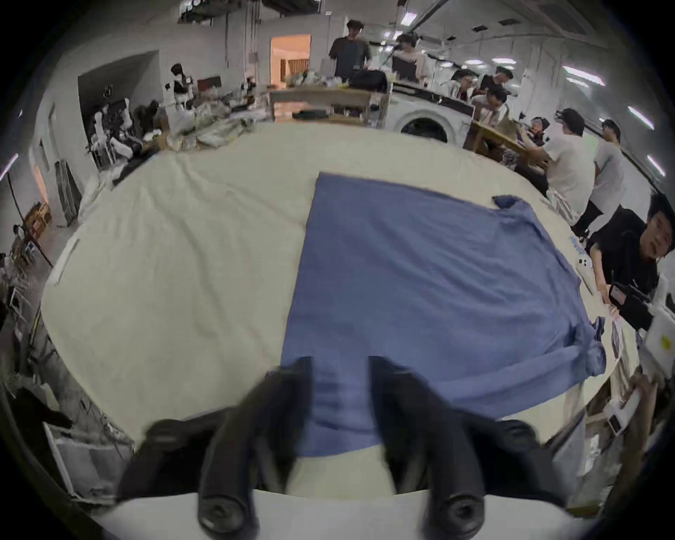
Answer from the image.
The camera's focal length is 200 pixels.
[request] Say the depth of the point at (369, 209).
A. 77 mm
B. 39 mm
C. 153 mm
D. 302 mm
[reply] D
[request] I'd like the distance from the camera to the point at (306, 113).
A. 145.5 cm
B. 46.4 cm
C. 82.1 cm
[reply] A
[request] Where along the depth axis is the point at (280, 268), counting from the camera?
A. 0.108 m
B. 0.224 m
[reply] B
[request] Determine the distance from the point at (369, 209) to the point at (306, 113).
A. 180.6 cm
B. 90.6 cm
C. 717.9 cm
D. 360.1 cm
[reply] A
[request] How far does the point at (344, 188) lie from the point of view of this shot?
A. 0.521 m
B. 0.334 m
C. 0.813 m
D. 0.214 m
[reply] B
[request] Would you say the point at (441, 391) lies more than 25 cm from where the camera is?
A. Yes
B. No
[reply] B
